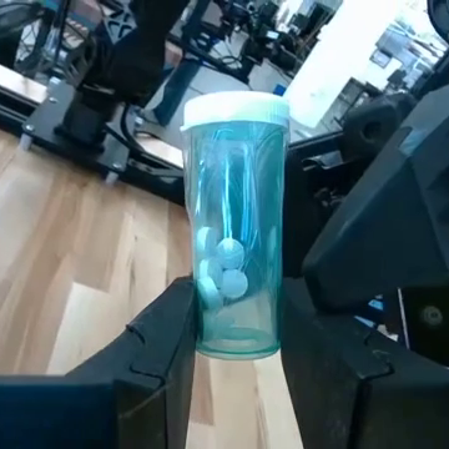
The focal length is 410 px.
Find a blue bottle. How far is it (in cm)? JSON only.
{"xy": [237, 225], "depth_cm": 10.0}
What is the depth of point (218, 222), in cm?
10.1
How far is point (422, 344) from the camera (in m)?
0.142
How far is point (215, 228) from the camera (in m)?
0.101
